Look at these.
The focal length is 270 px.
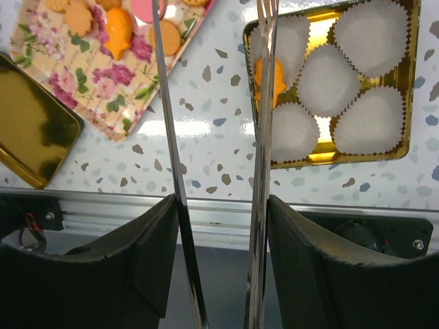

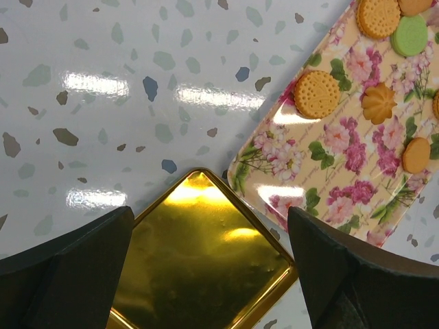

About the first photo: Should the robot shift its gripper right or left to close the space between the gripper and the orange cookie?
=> left
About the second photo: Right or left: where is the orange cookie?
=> right
